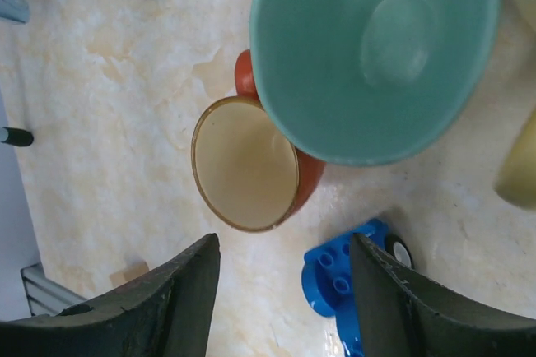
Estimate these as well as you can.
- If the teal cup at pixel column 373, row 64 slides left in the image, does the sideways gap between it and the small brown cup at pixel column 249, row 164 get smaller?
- yes
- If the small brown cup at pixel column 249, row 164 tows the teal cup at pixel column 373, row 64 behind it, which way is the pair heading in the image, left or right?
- left
